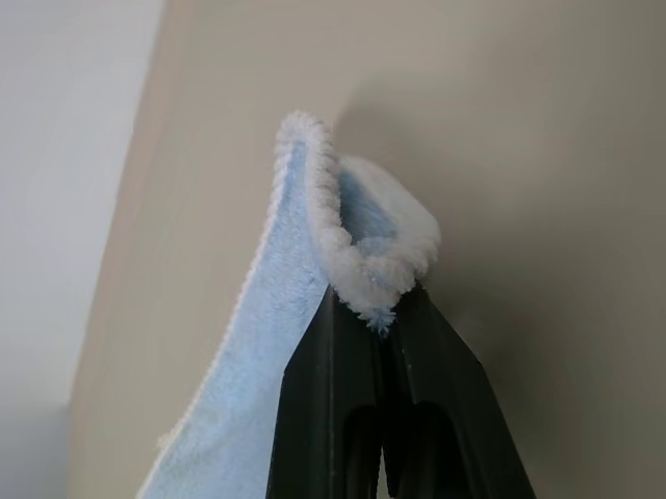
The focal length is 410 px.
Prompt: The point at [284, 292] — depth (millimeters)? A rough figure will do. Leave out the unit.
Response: 116

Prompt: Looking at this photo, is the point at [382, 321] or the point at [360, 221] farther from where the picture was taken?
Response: point at [360, 221]

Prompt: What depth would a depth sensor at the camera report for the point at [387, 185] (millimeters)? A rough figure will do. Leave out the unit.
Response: 102

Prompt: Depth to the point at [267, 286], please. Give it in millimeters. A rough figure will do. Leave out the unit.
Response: 123

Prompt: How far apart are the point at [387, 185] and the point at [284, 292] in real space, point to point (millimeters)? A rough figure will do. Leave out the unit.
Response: 42

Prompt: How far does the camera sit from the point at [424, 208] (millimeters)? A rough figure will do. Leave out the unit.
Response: 99

